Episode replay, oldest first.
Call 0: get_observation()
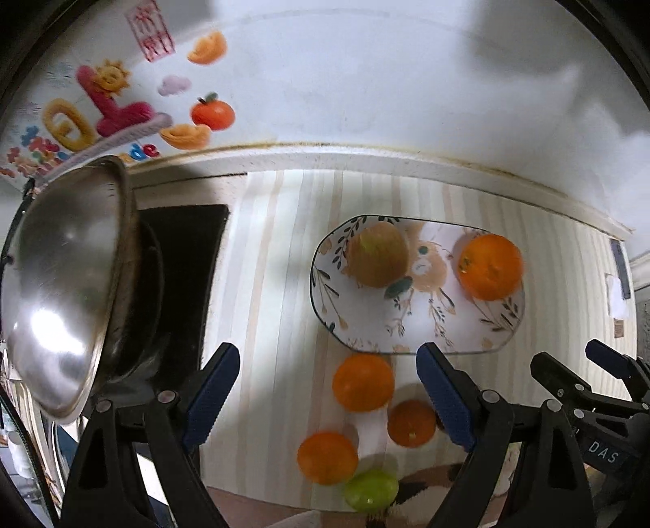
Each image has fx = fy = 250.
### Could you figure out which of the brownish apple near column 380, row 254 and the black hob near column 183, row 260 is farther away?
It would be the black hob.

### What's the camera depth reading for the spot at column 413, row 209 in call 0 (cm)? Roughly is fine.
I'd estimate 31 centimetres.

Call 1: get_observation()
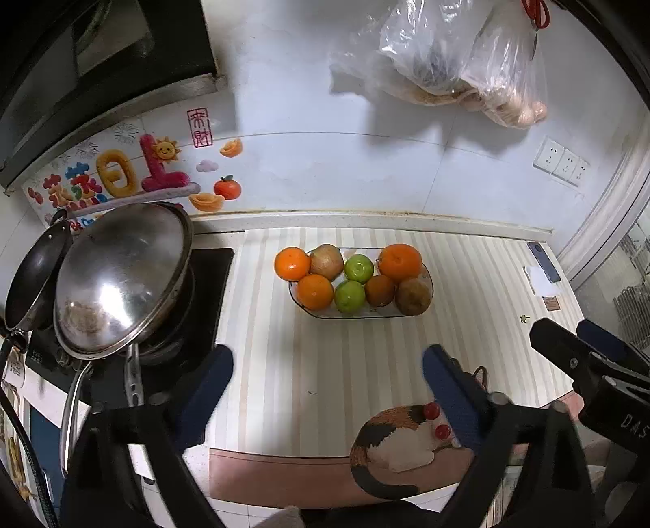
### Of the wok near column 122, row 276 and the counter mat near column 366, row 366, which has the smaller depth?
The nearer one is the wok.

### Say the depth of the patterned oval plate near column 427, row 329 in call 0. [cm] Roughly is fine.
I'd estimate 26 centimetres.

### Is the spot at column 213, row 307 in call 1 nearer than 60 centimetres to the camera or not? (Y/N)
Y

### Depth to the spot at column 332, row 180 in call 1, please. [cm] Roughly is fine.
The camera is 48 centimetres from the spot at column 332, row 180 in call 1.

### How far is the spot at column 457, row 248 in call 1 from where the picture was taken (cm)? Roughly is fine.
Approximately 55 centimetres.

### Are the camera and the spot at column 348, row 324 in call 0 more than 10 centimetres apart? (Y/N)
Y

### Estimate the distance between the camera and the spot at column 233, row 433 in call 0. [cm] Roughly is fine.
Looks like 24 centimetres.

